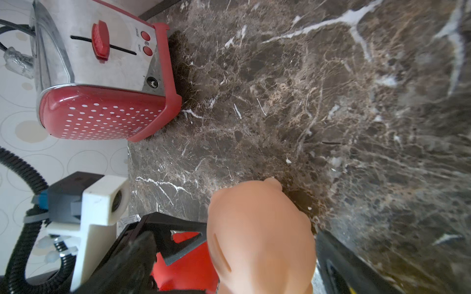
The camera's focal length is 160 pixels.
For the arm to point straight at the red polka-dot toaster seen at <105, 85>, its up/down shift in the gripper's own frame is 2 inches up.
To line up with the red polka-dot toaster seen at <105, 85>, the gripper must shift left.
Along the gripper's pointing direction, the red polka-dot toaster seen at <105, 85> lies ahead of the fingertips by 7 inches.
